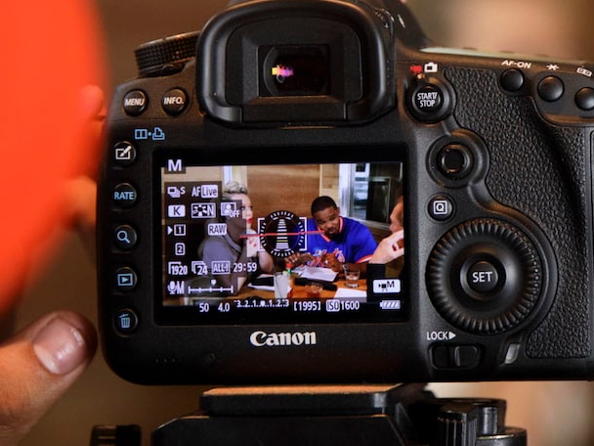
What is the longest measurement of the tripod mount, in centimetres? Roughly is fine. Format: JSON

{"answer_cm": 12}

From the camera, how far is the tripod mount, in centimetres? Roughly is fine. Format: JSON

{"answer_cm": 39}

